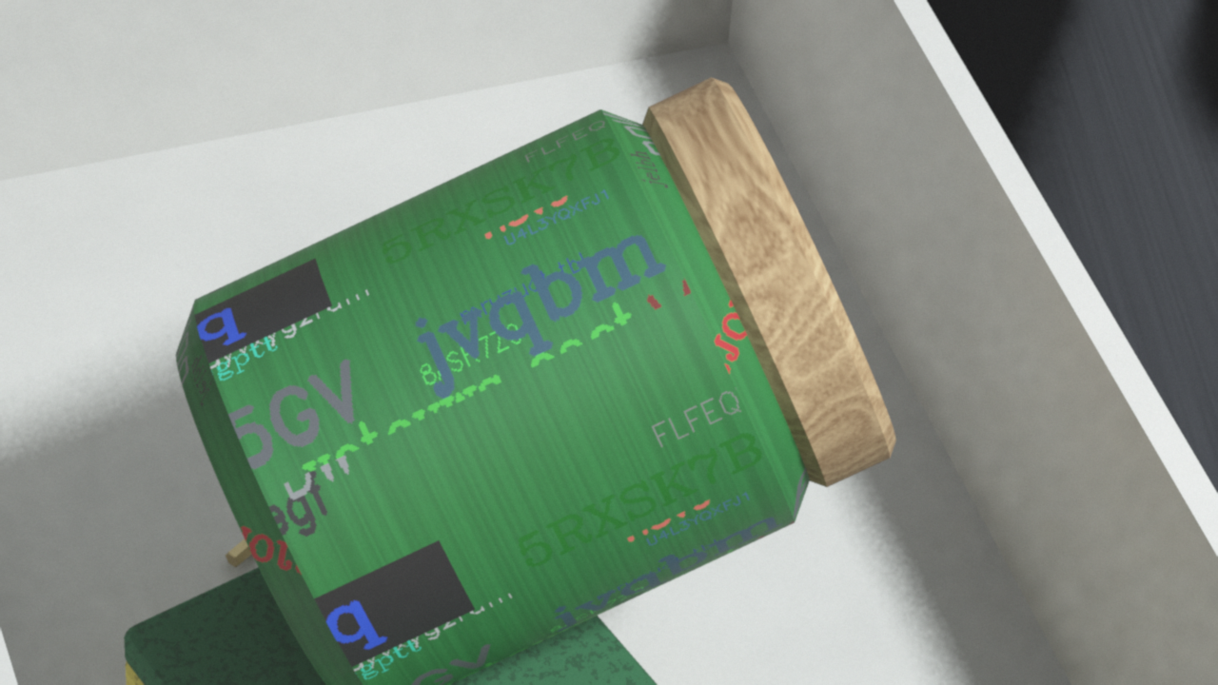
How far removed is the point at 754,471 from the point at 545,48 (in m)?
0.218

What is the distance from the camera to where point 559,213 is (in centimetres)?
60.1

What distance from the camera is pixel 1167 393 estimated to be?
2.496 ft

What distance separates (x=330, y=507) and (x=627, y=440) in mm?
46

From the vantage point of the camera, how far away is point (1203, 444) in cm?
75.2

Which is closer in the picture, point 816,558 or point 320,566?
point 320,566

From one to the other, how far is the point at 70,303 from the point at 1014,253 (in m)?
0.186

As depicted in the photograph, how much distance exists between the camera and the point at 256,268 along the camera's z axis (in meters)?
0.766

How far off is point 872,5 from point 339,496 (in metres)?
0.187

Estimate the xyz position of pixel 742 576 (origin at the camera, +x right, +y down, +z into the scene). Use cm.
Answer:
(2.4, 4.2, 71.9)

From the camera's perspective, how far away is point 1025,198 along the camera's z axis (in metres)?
0.687

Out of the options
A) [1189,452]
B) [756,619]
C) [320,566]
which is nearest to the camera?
[320,566]

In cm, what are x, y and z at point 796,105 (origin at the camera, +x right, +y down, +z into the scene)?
(3.7, -4.7, 78.5)

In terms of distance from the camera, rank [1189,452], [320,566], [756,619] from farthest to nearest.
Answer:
1. [756,619]
2. [1189,452]
3. [320,566]

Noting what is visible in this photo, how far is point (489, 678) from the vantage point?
0.651 meters

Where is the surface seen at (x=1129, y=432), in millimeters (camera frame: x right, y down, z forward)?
(86, 15, 657)

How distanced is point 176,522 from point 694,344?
160 millimetres

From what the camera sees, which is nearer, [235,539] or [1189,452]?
[1189,452]

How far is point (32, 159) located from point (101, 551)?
0.100 meters

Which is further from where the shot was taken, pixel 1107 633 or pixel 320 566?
pixel 1107 633

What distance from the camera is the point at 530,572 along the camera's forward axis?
0.603 m

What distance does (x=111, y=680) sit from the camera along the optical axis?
0.694 metres

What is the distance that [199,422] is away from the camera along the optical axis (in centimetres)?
60.4
